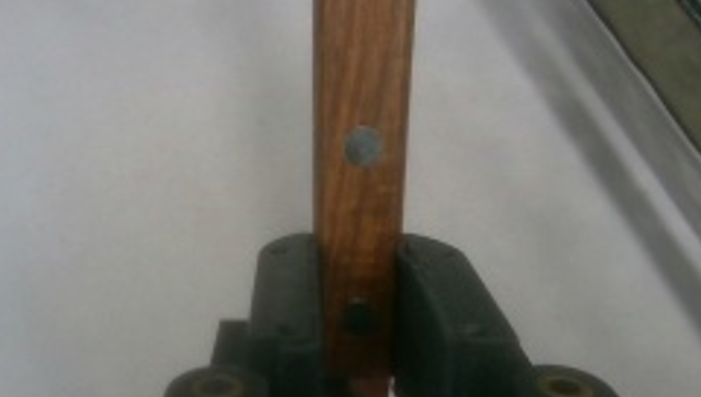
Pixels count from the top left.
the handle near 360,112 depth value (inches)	3.3
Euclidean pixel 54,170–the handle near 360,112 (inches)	4.9
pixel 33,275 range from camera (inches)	6.5
